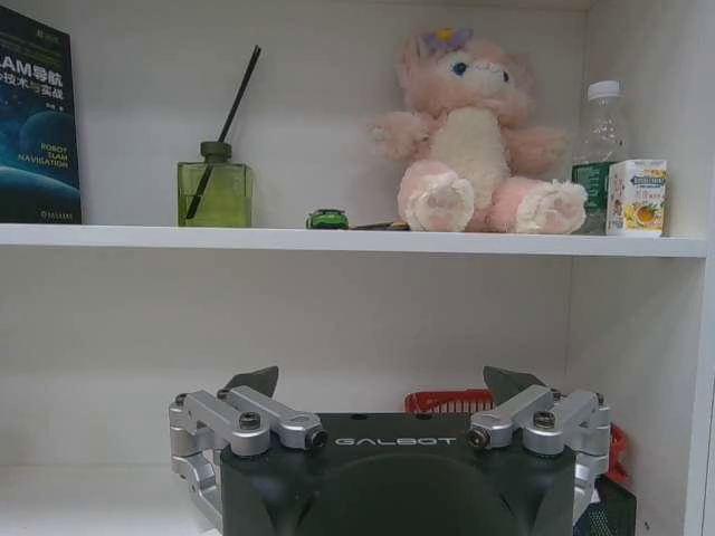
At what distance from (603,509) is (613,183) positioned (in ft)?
1.049

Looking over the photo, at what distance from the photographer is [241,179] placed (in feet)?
1.885

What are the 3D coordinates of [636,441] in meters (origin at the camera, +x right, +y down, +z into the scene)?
(0.317, 0.192, 0.500)

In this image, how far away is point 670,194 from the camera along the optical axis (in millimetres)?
453

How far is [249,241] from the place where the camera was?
35.1cm

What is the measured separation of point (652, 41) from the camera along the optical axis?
0.483 metres

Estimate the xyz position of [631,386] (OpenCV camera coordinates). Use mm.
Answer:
(319, 132, 510)

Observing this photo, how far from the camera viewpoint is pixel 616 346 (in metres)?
0.540

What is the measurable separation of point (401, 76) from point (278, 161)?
0.654 feet

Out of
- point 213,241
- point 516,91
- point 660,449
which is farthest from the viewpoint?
point 516,91

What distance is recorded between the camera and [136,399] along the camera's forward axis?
0.633 m

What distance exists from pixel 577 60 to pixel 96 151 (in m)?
0.681

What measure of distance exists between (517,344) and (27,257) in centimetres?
71.1

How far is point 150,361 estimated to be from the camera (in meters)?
0.630

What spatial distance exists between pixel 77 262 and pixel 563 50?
746 mm

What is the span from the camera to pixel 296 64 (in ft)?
1.978

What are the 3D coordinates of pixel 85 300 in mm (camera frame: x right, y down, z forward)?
(-386, 38, 619)

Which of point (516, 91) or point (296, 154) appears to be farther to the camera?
point (296, 154)

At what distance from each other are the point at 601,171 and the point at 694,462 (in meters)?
0.310

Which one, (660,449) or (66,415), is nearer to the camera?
(660,449)

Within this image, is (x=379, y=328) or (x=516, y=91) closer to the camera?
(x=516, y=91)

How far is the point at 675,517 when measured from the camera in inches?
17.38

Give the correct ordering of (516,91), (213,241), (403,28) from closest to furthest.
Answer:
(213,241) < (516,91) < (403,28)
